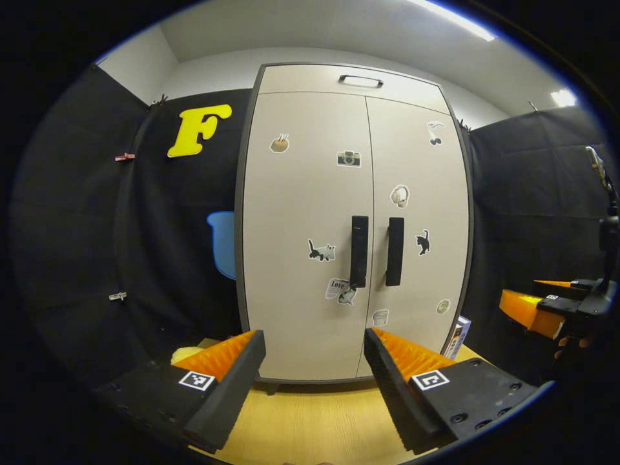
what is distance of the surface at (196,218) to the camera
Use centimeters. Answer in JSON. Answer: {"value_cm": 76.1}
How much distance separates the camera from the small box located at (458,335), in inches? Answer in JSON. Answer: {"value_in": 18.0}
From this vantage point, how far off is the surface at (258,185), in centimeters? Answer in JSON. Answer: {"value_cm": 38.8}
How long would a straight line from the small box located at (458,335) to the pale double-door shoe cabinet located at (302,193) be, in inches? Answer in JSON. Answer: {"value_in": 26.7}
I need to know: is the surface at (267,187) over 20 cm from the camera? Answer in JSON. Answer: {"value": true}
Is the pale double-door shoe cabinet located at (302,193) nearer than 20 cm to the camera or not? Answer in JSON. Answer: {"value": false}
